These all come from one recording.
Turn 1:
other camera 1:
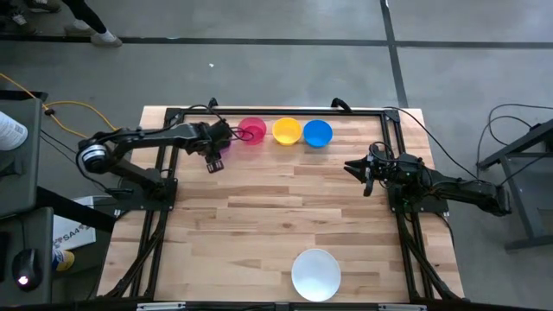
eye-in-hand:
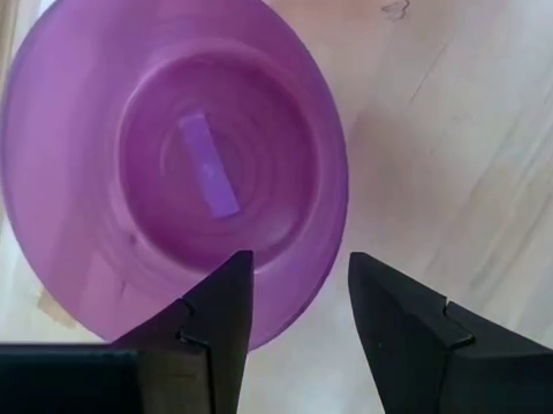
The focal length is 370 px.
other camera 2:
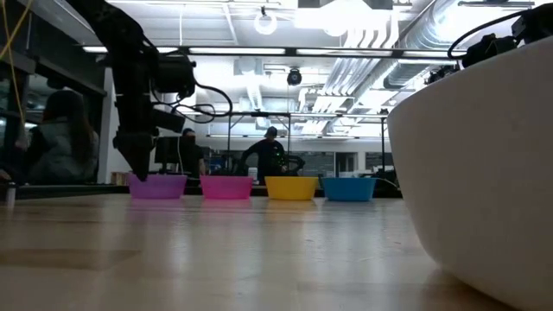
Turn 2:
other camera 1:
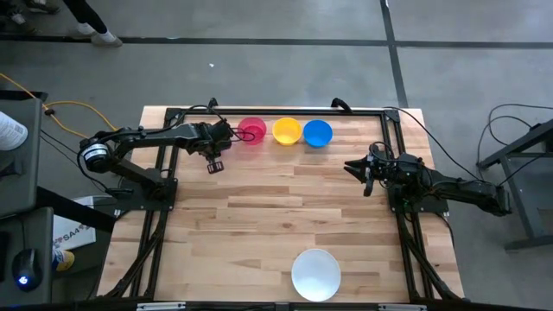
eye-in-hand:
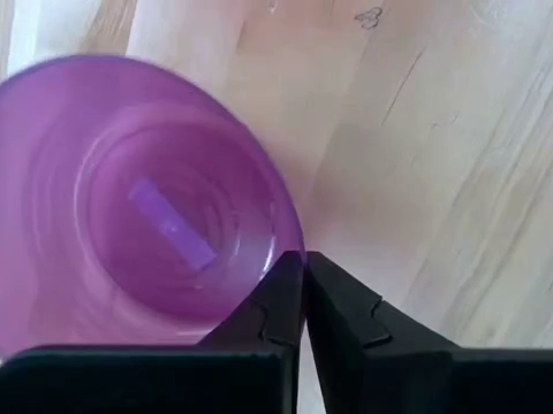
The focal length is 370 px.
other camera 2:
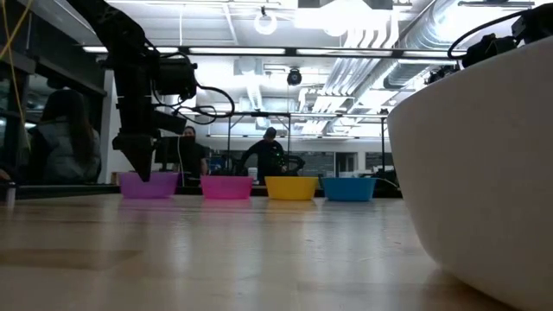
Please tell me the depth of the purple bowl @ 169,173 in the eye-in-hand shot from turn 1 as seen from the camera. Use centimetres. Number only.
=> 15.6
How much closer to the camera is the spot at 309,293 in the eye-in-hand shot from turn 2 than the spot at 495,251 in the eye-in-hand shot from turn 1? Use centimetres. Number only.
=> 4.2
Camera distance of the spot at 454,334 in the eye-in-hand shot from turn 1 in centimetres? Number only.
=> 6.1
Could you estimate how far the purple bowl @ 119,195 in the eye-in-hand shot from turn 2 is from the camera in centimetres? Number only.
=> 12.6
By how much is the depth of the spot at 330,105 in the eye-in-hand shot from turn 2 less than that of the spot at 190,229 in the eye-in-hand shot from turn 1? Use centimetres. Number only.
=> 2.5
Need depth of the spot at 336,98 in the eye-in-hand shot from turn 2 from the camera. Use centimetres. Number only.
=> 13.3
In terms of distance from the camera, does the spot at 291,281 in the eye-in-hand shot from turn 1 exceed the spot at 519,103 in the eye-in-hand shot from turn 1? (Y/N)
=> Y
